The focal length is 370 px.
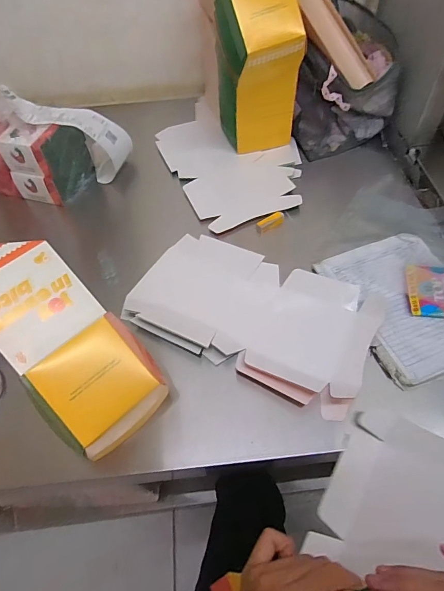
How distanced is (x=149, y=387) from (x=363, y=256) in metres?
0.358

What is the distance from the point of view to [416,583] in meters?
0.241

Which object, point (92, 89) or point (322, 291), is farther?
point (92, 89)

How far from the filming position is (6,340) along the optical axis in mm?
387

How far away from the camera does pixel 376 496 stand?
1.223 ft

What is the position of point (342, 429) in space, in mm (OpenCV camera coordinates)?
(134, 150, 406)

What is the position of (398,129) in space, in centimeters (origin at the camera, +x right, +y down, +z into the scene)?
(33.5, -31.3, 70.8)

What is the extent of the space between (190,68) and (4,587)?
138.7 cm

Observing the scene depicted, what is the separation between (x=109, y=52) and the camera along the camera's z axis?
77.8 centimetres

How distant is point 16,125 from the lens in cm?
60.6

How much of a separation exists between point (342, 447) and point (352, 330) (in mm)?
145

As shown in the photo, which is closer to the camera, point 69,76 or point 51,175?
point 51,175

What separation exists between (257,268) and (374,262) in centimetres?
16.9

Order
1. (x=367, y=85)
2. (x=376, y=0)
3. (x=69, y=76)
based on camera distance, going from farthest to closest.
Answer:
(x=69, y=76)
(x=376, y=0)
(x=367, y=85)

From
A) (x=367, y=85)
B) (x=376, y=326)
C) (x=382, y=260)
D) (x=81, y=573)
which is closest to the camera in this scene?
(x=376, y=326)

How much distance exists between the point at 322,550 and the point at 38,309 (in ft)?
1.268

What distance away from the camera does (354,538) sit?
0.363 meters

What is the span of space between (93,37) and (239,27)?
15.24 inches

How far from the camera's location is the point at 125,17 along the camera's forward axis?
734 mm

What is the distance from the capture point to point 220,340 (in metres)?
0.489

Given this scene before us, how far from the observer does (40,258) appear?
1.357ft

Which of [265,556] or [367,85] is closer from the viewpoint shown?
[265,556]

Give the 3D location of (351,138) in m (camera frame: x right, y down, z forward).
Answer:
(0.251, -0.302, 0.721)
